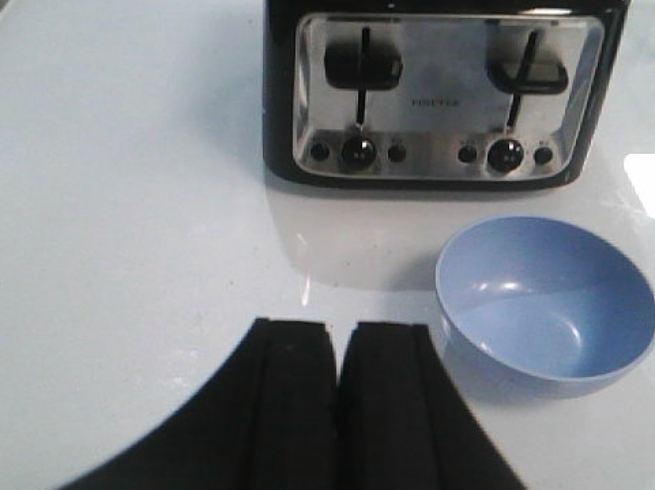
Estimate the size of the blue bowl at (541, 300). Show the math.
Actual size ≈ 13.1 cm
Edge pixels: (441, 251), (644, 353)
Size in the image = √((644 - 441)² + (353 - 251)²) = 227 px
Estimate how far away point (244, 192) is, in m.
0.55
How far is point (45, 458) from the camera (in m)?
0.38
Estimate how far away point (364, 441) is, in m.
0.08
